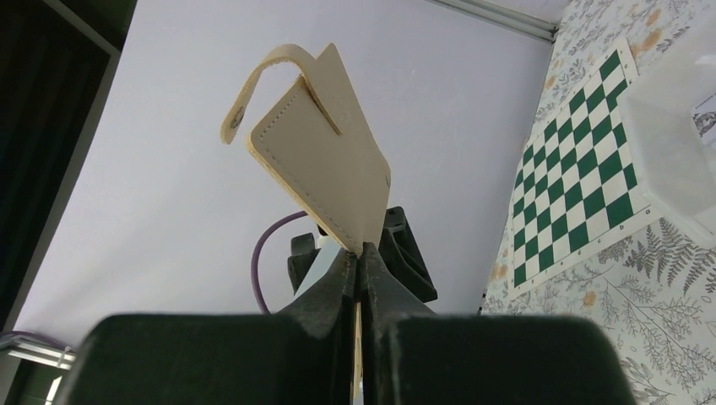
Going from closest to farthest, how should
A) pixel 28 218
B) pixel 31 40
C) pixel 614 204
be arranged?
1. pixel 614 204
2. pixel 31 40
3. pixel 28 218

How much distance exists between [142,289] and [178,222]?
0.546 feet

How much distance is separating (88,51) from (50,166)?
0.774m

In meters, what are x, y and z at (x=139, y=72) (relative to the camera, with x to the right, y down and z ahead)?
(-0.502, -0.305, 0.819)

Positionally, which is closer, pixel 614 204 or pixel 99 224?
pixel 614 204

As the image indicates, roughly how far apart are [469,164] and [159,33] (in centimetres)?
77.5

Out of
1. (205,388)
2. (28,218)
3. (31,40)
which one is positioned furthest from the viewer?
(28,218)

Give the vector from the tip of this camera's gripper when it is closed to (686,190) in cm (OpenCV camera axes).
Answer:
(29.8, -3.3, 18.1)

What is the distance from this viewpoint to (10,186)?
84.14 inches

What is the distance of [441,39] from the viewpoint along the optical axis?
868mm

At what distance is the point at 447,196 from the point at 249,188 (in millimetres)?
452

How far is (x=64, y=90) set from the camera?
7.402 ft

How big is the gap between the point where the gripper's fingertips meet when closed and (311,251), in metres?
0.154

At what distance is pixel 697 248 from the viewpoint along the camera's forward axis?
1.133 feet

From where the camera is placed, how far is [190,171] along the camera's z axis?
81.4cm

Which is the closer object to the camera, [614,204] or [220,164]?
[614,204]

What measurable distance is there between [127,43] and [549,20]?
0.980m

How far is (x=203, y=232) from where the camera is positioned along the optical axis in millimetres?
810

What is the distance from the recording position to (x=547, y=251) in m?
0.580

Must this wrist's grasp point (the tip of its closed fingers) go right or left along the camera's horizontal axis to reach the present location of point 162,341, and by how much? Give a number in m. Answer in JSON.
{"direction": "left", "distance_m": 0.017}

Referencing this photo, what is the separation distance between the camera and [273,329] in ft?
0.108

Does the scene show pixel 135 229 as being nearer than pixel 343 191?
No

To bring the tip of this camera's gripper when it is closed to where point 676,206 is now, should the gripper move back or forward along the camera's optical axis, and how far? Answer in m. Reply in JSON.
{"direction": "forward", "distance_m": 0.167}

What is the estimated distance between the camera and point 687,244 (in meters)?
0.355

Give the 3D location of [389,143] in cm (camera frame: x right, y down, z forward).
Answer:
(6.5, -14.6, 84.8)

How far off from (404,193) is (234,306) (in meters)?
0.457

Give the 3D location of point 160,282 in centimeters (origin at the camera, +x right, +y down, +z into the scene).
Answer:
(-44.4, 16.6, 79.9)
